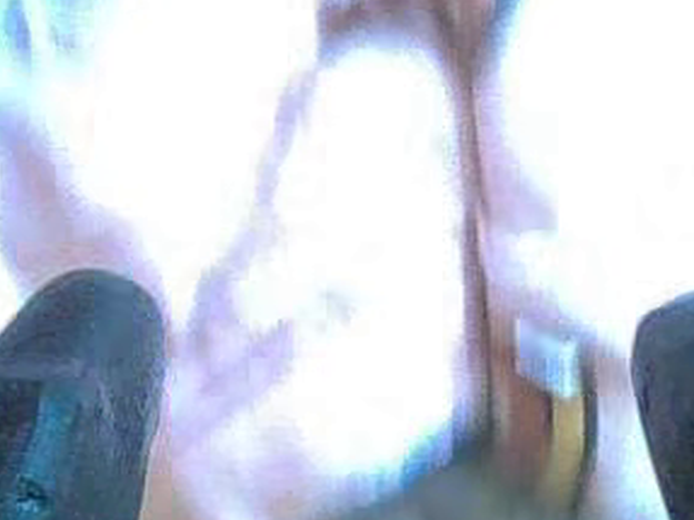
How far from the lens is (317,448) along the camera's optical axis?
29.3cm

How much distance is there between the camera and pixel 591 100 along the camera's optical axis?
34.2 centimetres

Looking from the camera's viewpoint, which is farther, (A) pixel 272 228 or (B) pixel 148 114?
(B) pixel 148 114

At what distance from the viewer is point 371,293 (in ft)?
1.046

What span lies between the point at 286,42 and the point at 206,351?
0.157 m

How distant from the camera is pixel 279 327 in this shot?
313 millimetres

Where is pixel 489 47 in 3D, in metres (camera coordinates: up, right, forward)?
(0.077, 0.052, 0.357)

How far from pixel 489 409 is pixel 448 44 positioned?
13.9 centimetres

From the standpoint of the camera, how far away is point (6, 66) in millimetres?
401

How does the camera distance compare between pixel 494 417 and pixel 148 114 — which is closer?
pixel 494 417

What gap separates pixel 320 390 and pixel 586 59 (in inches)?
6.02

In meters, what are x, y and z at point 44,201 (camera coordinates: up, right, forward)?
(0.022, -0.115, 0.372)

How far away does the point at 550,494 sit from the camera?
322 mm

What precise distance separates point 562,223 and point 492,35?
8.0 centimetres

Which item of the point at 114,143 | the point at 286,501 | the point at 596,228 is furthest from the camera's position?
the point at 114,143

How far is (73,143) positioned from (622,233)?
20.9 centimetres

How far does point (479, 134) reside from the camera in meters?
0.347

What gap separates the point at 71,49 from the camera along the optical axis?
1.321 feet

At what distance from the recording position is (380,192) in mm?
340

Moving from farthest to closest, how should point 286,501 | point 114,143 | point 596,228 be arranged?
1. point 114,143
2. point 596,228
3. point 286,501

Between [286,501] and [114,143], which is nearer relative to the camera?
[286,501]

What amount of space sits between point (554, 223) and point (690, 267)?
4.9 cm

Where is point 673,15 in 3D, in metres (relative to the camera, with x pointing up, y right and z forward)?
(0.090, 0.120, 0.362)
